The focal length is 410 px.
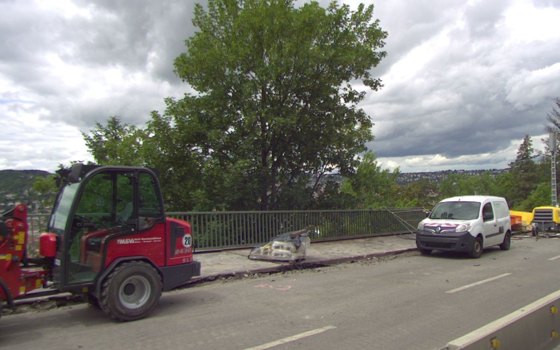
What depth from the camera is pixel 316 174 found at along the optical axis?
61.7ft

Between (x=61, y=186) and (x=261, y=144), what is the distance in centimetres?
1085

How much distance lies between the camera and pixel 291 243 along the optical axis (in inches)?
378

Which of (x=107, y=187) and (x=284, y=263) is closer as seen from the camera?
(x=107, y=187)

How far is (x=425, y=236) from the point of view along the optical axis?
467 inches

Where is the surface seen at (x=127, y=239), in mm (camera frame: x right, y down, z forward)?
(-2062, 835, 5614)

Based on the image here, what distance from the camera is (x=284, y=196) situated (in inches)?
558

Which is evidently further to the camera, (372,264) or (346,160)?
(346,160)

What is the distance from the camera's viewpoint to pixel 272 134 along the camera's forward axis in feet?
48.3

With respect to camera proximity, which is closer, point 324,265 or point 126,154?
point 324,265

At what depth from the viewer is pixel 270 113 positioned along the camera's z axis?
13.2 m

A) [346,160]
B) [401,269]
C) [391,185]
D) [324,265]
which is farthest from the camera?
[391,185]

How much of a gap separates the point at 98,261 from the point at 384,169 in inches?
963

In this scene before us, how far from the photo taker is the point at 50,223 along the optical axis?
577 cm

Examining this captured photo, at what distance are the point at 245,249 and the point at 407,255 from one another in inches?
188

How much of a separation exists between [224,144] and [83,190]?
970 cm

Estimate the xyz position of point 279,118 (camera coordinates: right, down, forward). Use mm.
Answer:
(-12, -1637, 12508)

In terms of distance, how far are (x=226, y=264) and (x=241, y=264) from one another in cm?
33

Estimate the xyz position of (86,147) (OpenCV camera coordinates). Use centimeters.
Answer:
(-974, -131, 2131)

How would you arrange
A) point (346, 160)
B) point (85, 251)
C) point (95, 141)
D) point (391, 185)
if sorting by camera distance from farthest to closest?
point (391, 185), point (95, 141), point (346, 160), point (85, 251)

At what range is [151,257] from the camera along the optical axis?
579cm

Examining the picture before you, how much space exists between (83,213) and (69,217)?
0.49ft

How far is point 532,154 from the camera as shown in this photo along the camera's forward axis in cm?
6376
